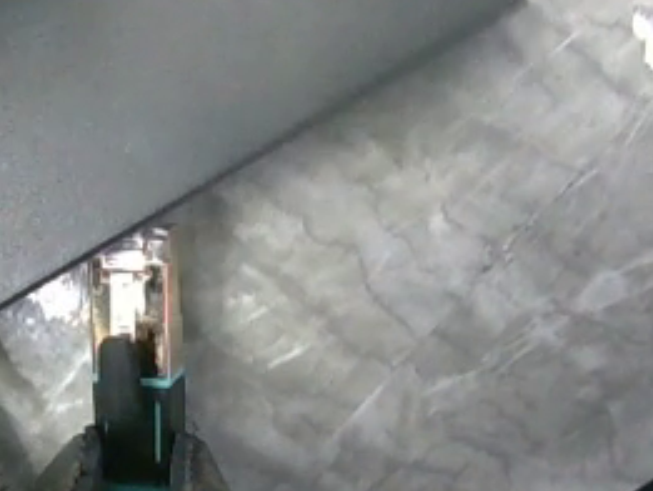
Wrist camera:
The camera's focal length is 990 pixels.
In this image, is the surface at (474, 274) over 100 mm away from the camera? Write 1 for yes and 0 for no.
1
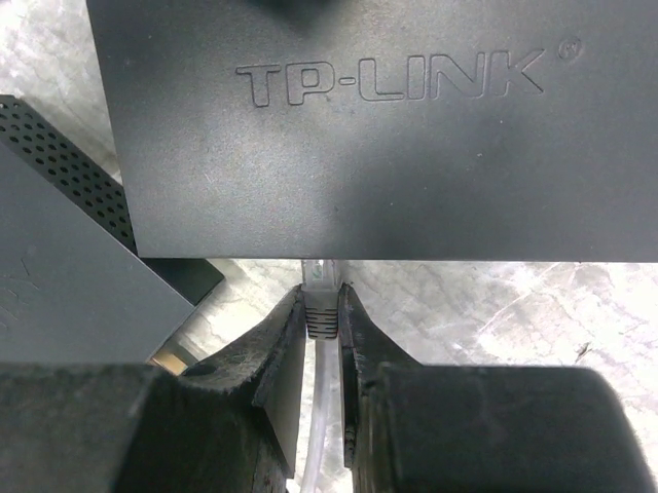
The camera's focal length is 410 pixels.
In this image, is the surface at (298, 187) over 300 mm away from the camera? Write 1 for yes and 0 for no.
0
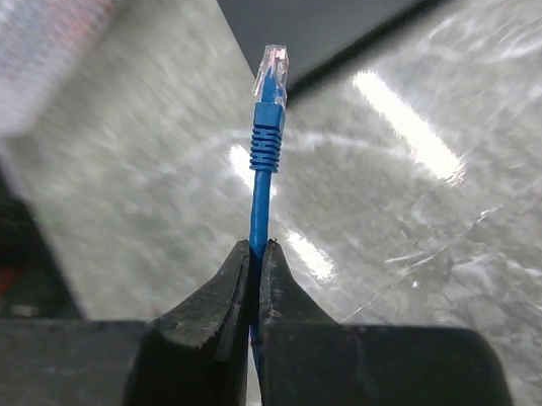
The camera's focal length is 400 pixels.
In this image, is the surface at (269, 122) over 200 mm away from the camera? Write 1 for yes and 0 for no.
0
